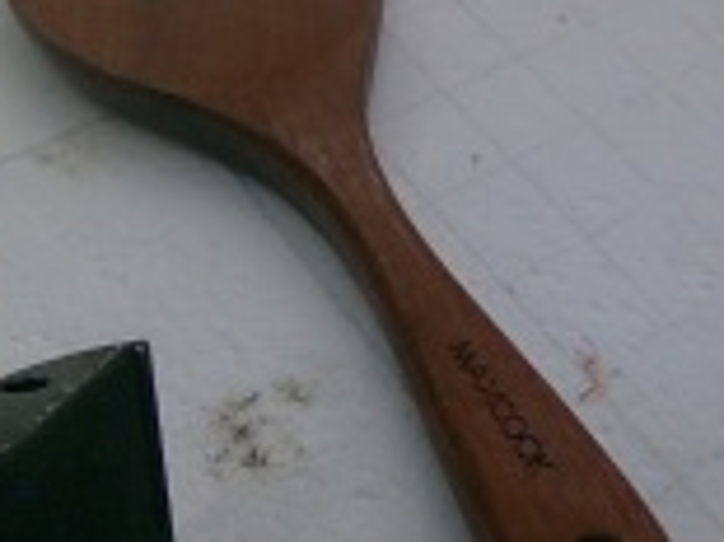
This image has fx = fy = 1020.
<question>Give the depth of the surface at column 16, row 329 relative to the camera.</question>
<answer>184 mm</answer>
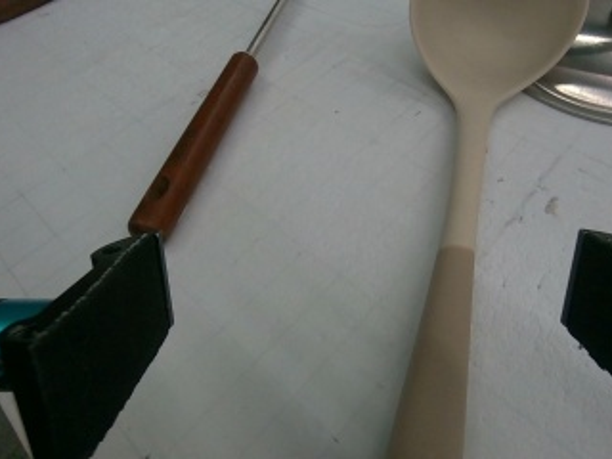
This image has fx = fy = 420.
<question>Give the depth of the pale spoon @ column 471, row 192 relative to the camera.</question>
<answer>178 mm</answer>
